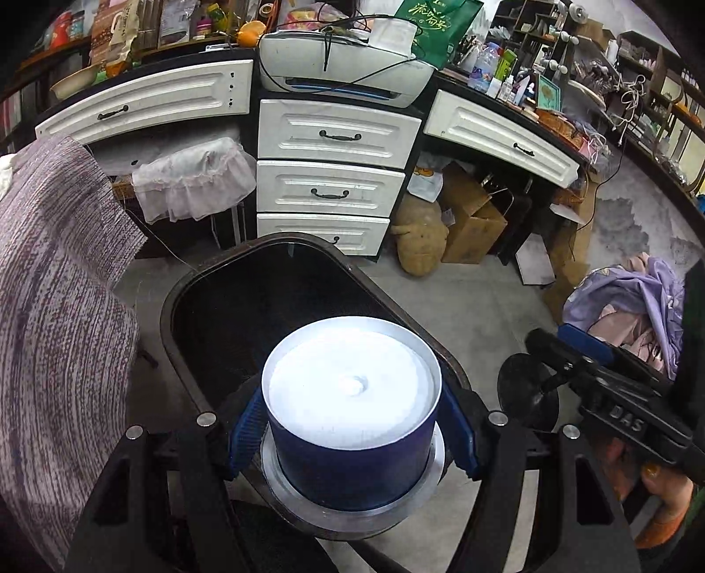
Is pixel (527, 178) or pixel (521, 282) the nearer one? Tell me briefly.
I'd say pixel (527, 178).

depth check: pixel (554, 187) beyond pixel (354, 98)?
yes

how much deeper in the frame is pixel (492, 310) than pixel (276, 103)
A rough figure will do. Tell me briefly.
Estimated 56 cm.

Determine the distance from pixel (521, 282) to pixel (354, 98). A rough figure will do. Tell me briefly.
~123 cm

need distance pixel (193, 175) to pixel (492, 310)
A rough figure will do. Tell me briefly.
Around 121 cm, point to point.

